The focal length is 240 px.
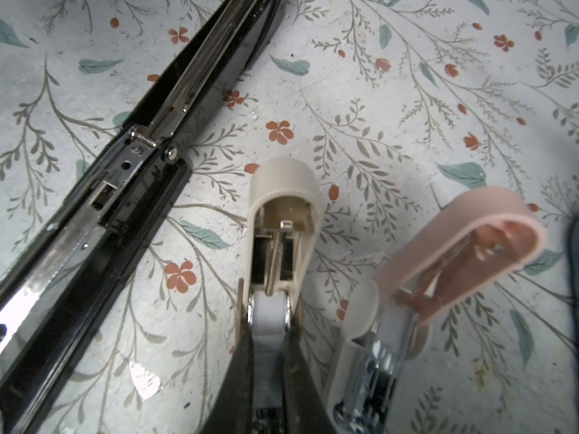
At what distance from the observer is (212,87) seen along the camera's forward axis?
123 millimetres

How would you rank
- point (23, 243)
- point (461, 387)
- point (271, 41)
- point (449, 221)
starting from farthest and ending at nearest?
point (271, 41) → point (461, 387) → point (23, 243) → point (449, 221)

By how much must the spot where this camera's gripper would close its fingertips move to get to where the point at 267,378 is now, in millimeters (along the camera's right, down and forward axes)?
(1, 8, -3)

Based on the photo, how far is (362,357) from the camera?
0.361 feet

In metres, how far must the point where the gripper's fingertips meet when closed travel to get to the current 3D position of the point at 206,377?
0.04

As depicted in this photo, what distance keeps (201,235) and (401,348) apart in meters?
0.10

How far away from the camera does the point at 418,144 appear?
0.543 ft

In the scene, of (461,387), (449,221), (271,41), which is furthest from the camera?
(271,41)

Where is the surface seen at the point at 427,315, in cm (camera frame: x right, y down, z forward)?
(5.7, 3.8, 10.8)

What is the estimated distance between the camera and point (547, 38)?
0.709 feet

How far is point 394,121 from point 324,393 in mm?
155

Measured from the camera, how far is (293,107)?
0.16 m

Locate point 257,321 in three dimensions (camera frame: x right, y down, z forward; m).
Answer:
(-0.013, 0.039, 0.098)

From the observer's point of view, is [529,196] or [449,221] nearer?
[449,221]

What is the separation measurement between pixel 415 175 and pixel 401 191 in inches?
0.62

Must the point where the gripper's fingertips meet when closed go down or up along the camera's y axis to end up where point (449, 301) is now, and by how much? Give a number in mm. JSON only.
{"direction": "up", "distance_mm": 18}

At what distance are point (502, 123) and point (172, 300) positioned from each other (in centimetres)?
23.8

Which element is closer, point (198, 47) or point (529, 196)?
point (198, 47)

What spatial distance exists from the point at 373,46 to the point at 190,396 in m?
0.23

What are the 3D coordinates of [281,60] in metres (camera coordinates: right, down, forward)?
(-0.006, -0.100, 0.164)

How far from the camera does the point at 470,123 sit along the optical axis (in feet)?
0.58

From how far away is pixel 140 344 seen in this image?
10.8cm

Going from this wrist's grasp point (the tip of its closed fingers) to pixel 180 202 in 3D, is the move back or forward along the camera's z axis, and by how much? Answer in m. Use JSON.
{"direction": "forward", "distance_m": 0.032}

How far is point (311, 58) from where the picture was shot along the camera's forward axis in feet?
0.55

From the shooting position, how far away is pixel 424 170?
0.529 ft

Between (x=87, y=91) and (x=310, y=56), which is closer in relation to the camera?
(x=87, y=91)

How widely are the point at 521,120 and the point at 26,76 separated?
32.4 cm
